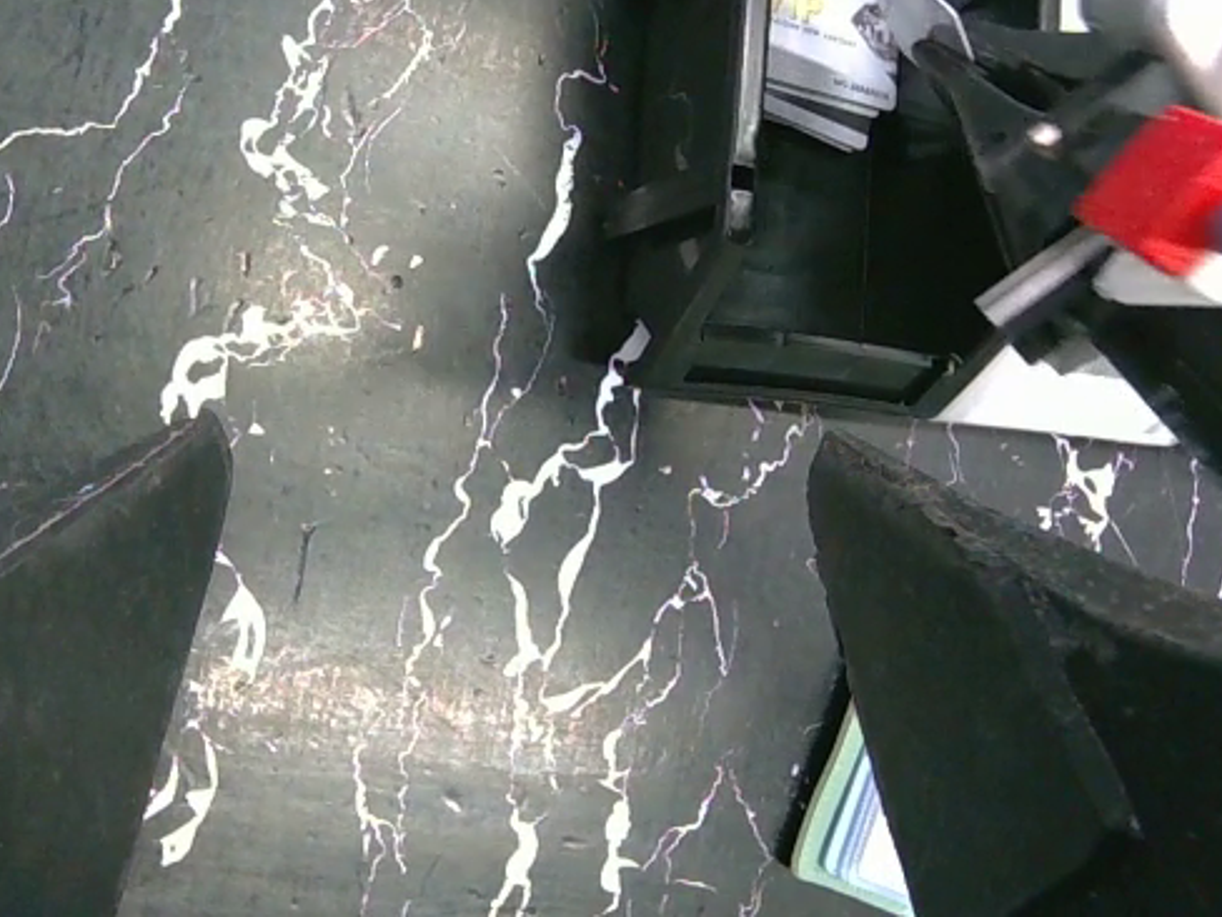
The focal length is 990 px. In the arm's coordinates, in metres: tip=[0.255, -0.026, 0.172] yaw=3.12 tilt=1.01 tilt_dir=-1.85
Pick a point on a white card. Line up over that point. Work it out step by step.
White card: at (830, 51)
Spot straight below the gripper: (323, 430)
Gap right in the image ≈ 0.177 m
Gap up in the image ≈ 0.136 m
Image right, in the arm's axes = (cos(yaw), sin(yaw)) = (cos(3.12), sin(3.12)) = (-1.000, 0.022)
Image up, in the arm's axes = (-sin(yaw), cos(yaw)) = (-0.022, -1.000)
Move = gap right · image right + gap up · image up = 0.177 · (-1.000, 0.022) + 0.136 · (-0.022, -1.000) = (-0.180, -0.132) m
Goal = tip + move = (0.255, -0.026) + (-0.180, -0.132) = (0.075, -0.158) m
Distance to move = √((-0.180)² + (-0.132)²) = 0.223 m
Lined up already (within 0.02 m)? 0.223 ≥ 0.02, so no
